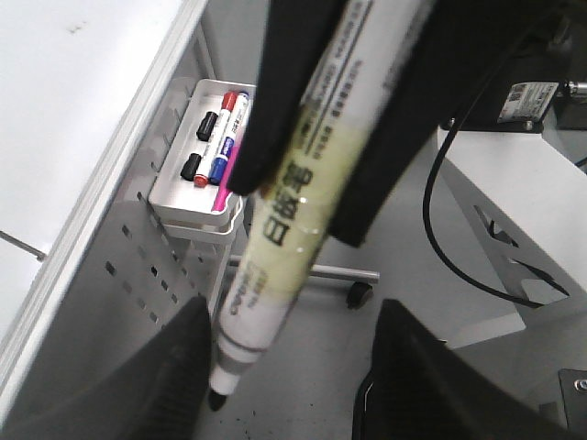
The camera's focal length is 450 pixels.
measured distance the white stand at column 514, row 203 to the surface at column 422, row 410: 412 millimetres.
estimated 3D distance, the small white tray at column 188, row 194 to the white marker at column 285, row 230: 431 millimetres.
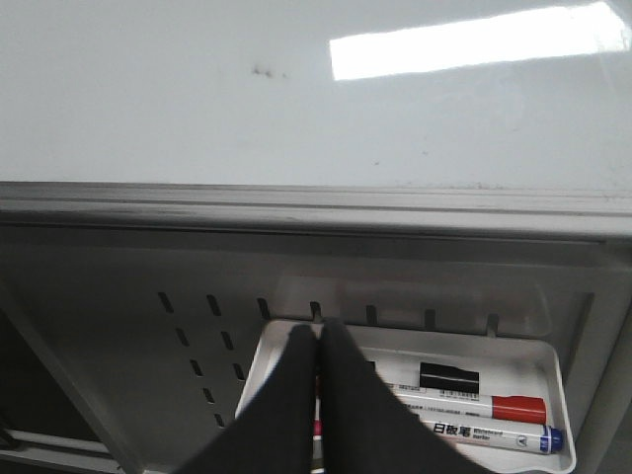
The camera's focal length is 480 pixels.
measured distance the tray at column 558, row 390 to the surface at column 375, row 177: 186 millimetres.
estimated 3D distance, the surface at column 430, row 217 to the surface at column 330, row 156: 58 millimetres.
